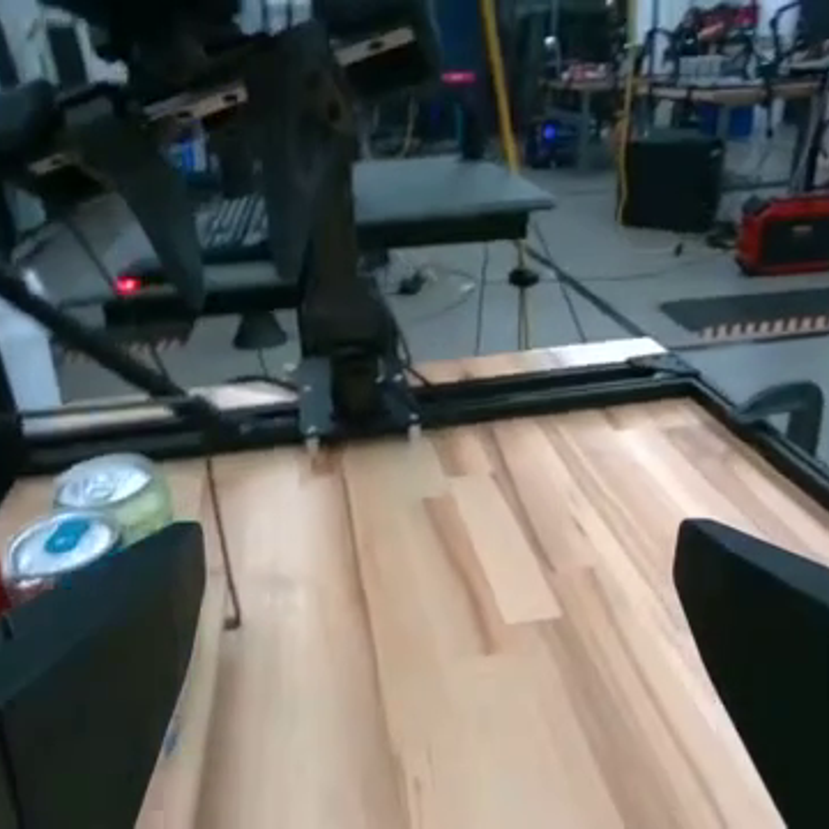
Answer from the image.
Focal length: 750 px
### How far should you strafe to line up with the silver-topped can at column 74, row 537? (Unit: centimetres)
Left by 14.9cm.

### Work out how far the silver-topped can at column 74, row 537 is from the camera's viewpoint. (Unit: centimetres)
About 33.8cm.

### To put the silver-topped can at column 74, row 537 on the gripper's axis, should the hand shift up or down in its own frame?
Down.

